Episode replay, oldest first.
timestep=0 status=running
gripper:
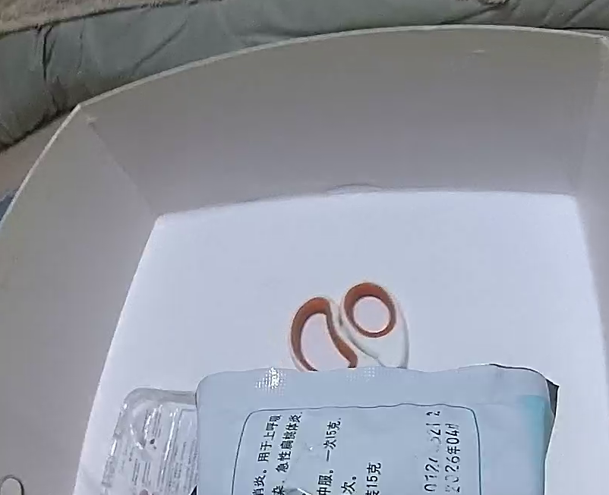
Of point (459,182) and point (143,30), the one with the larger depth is point (143,30).
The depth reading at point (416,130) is 26.0 cm.
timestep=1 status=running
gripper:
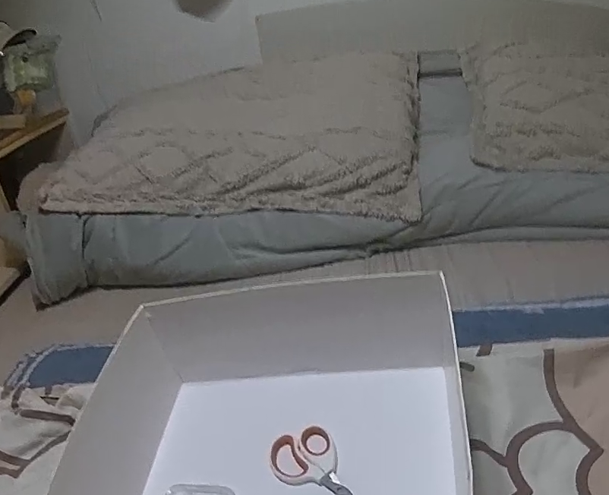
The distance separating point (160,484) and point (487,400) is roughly 33.1 cm.
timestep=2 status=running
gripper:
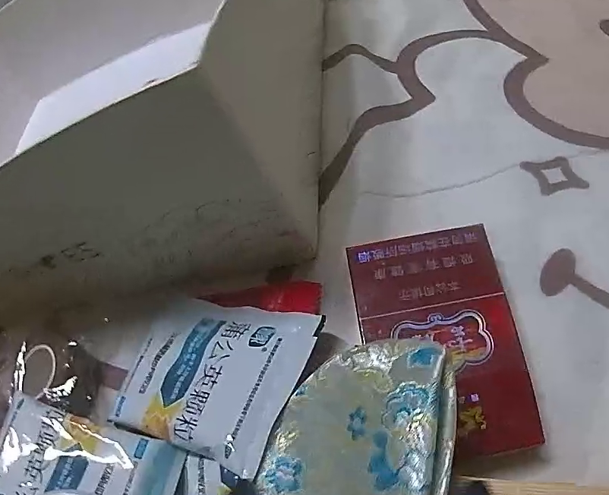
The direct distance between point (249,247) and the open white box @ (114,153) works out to 7.7 cm.
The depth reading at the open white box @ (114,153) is 14.6 cm.
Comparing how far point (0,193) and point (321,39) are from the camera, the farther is point (321,39).
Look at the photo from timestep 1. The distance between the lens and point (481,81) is 84.3 cm.
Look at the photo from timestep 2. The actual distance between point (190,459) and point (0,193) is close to 13.2 cm.
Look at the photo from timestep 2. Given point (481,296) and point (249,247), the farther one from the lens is point (249,247).
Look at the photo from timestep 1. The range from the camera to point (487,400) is 39.9 cm.
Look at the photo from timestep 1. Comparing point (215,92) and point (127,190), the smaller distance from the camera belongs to point (127,190).
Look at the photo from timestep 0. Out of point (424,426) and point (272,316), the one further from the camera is point (272,316).
